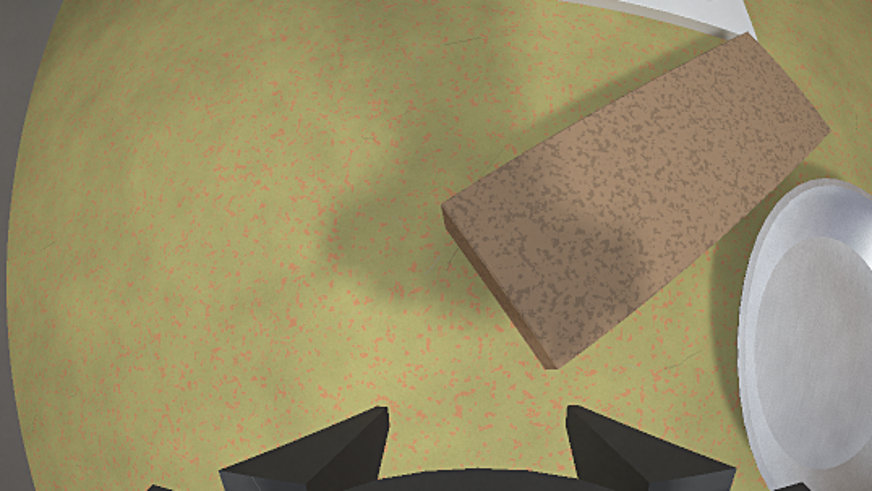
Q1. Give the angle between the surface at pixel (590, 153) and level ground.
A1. 0°

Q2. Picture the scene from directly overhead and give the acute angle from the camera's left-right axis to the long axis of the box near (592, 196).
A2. 33°

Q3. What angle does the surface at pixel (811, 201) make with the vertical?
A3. 42°

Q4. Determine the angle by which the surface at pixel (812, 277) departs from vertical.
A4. 90°

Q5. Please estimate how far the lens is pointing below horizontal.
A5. 73°

